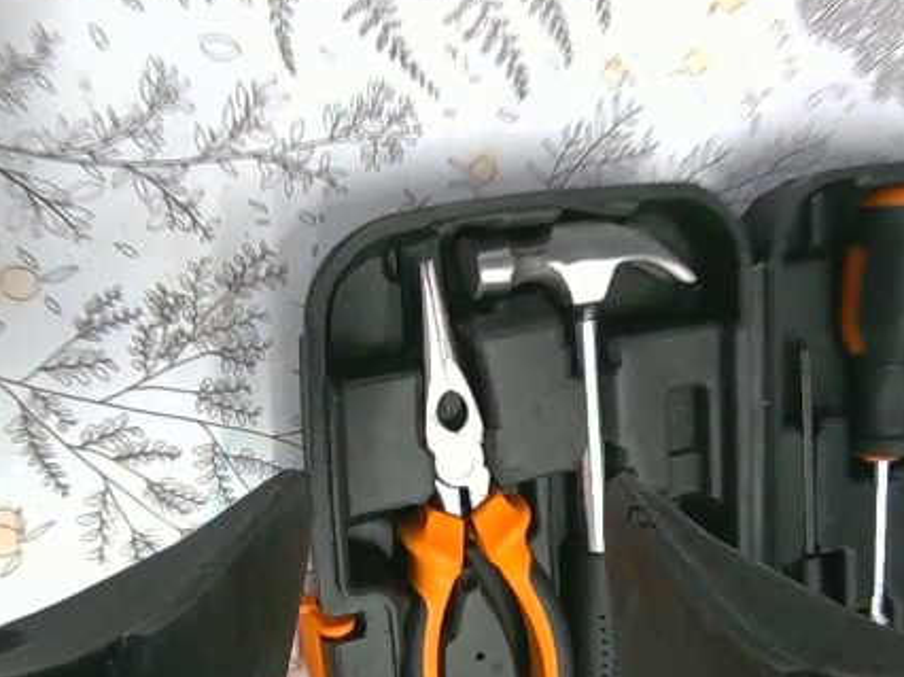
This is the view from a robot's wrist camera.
Which way, right or left in the camera view, would the orange-handled pliers near (433, 535) need to slide to close the horizontal gap with the hammer near (576, 259)? Answer: Right.
If tape were laid horizontally from the left edge of the picture, which would it reach only using more tape, the orange-handled pliers near (433, 535) or the hammer near (576, 259)? Answer: The hammer.
Scanning this photo from bottom to top, which do you reach first, the orange-handled pliers near (433, 535) or the screwdriver near (890, 247)? Answer: The orange-handled pliers.
